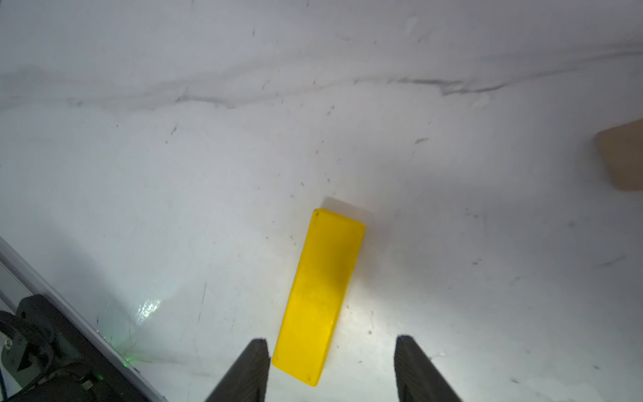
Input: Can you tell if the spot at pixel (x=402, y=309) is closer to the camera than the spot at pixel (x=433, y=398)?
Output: No.
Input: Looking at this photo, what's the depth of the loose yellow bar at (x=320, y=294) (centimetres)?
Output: The loose yellow bar at (x=320, y=294) sits about 14.6 centimetres away.
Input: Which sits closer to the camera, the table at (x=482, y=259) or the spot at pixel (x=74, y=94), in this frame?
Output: Looks like the table at (x=482, y=259).
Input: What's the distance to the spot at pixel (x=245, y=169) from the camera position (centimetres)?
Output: The depth is 17.4 centimetres.
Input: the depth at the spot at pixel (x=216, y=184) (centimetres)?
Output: About 18.1 centimetres.
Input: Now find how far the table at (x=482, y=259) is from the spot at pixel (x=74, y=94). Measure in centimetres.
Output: Just about 32.3 centimetres.
